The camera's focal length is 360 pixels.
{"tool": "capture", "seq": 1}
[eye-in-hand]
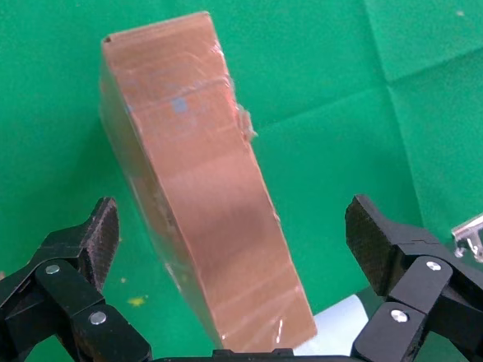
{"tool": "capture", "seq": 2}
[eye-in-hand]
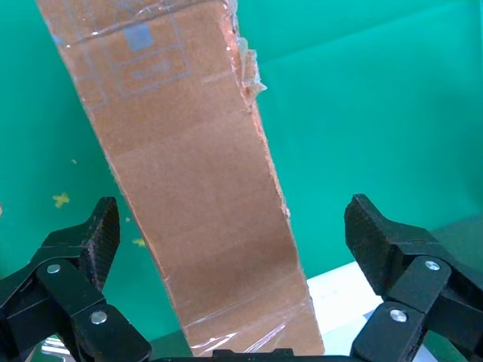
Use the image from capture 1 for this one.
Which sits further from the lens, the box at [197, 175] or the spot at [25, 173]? spot at [25, 173]
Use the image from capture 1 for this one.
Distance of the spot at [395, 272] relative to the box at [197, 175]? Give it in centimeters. 9.5
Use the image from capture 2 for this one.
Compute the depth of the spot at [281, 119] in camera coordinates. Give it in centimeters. 40.6
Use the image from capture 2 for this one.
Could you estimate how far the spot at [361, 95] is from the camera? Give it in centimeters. 42.5
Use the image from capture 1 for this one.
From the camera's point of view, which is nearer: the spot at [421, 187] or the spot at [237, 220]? spot at [237, 220]
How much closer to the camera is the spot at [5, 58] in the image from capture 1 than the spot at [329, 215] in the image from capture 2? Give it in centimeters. 11.7
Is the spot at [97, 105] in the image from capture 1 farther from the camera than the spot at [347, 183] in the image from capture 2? No.
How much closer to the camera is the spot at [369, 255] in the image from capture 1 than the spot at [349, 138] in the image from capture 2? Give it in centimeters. 29.8
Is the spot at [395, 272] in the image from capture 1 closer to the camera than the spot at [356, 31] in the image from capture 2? Yes.
